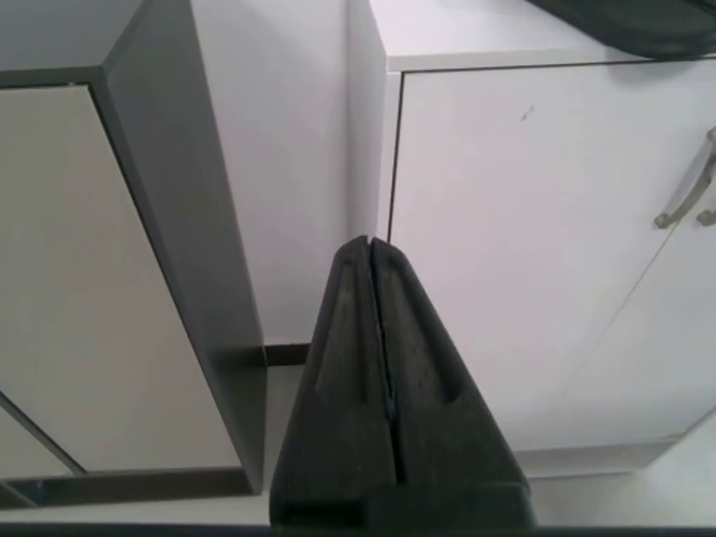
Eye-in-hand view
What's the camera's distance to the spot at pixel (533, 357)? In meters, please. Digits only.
0.542
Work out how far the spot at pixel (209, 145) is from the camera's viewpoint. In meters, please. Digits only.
0.571
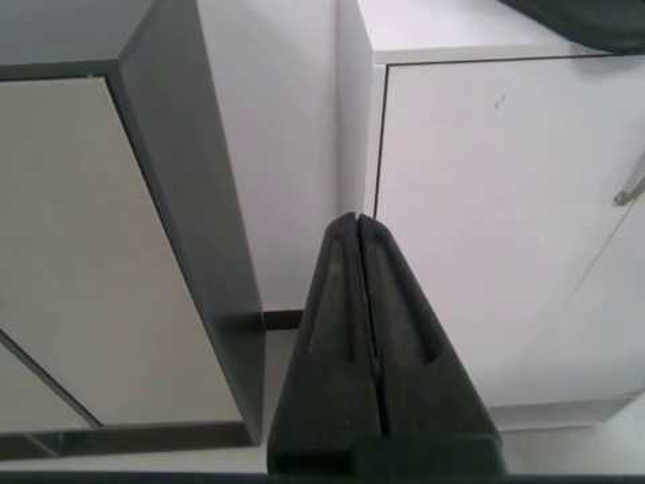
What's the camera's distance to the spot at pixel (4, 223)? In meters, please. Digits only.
0.392
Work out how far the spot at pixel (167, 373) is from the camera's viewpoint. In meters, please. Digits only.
0.610
